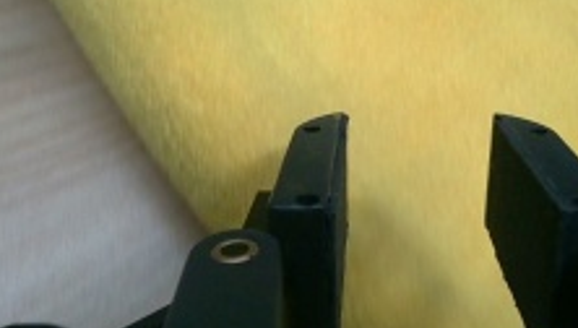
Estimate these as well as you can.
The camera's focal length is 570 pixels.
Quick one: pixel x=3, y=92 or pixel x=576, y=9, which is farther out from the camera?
pixel x=576, y=9
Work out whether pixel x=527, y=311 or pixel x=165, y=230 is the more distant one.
pixel x=165, y=230
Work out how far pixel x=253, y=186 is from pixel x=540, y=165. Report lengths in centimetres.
5.2
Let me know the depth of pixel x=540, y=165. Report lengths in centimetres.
7.7
